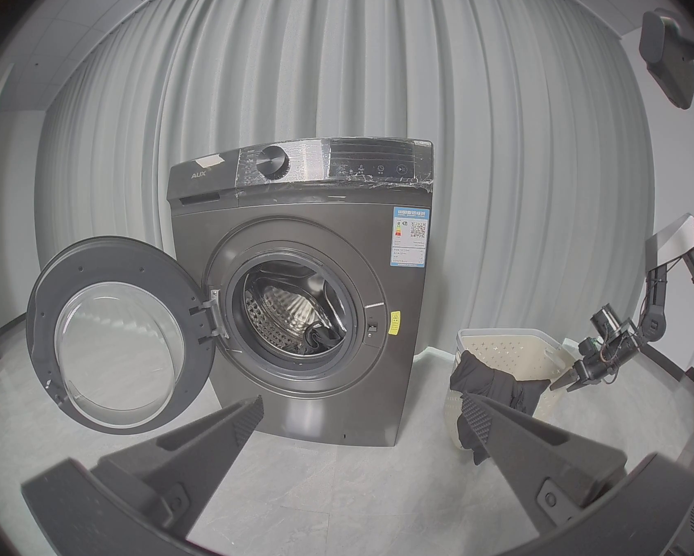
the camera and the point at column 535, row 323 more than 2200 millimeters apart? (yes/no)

No

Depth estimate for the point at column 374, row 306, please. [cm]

44.0 centimeters

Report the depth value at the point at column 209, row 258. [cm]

45.3 centimeters

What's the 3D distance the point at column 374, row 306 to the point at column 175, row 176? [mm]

559 millimeters

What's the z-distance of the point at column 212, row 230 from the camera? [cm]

42.8 centimeters

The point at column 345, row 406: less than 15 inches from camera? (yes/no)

No

